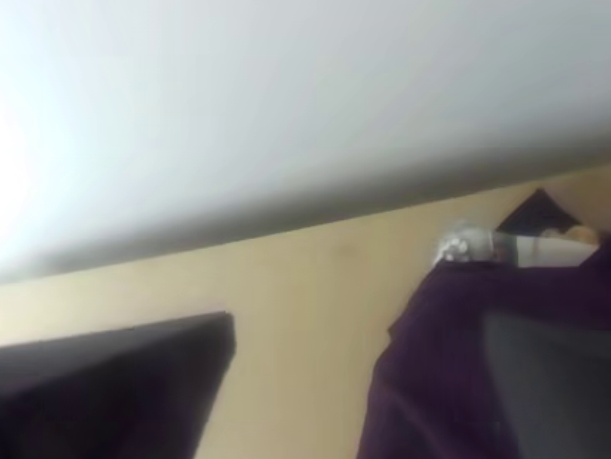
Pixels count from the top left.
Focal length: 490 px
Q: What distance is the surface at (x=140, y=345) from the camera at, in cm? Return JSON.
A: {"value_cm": 8.0}
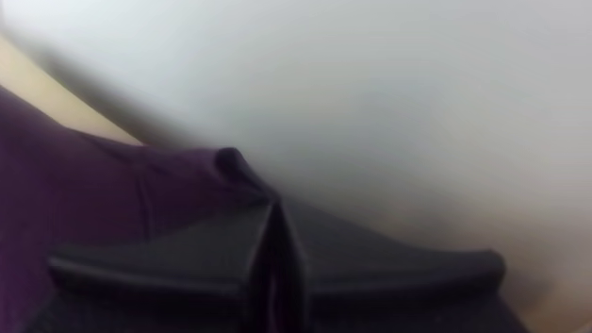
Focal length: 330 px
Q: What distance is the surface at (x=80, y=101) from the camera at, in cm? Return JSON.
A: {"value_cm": 41.7}
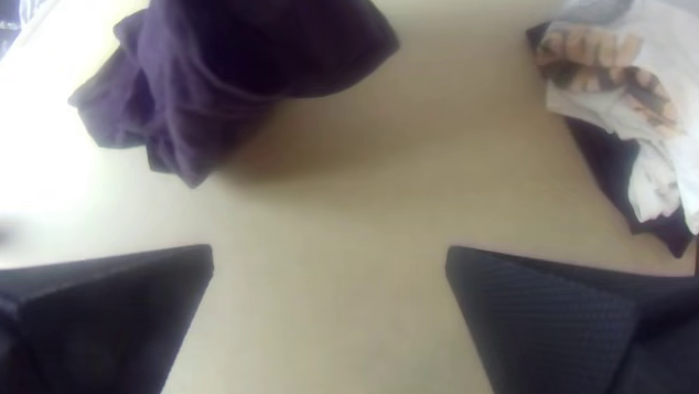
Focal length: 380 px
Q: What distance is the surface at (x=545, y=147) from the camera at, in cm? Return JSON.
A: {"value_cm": 35.1}
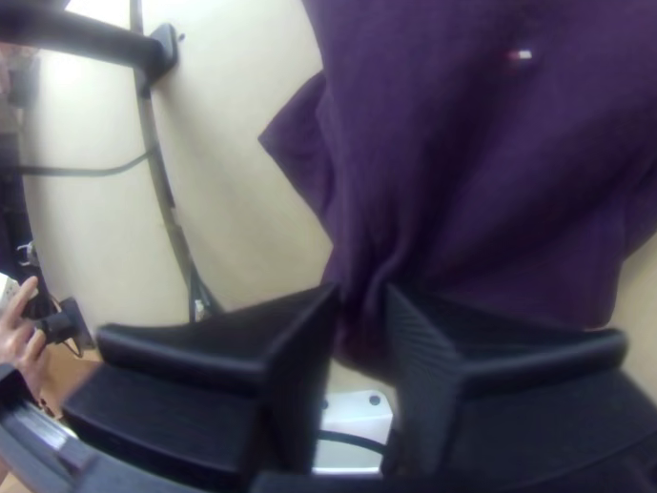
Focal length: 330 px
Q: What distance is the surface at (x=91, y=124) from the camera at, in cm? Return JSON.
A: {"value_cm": 26.0}
